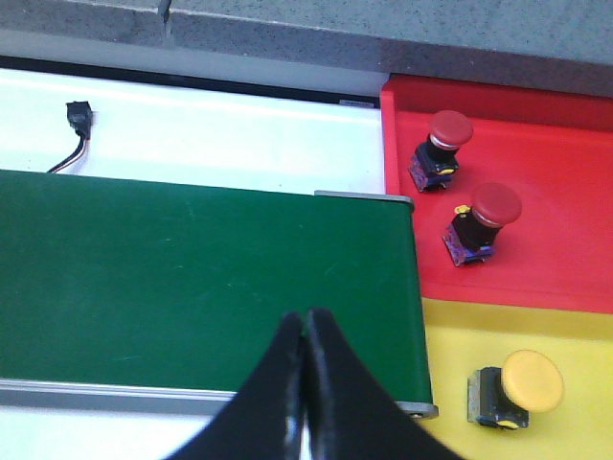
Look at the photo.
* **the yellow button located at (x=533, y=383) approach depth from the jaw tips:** 0.14 m.
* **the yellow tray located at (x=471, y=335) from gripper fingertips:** 0.30 m.
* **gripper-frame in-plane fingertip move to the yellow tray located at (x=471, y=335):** 0.13 m right and 0.15 m down.
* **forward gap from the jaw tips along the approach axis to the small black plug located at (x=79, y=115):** 0.36 m.
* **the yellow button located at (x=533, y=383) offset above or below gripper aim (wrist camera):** 0.12 m down.
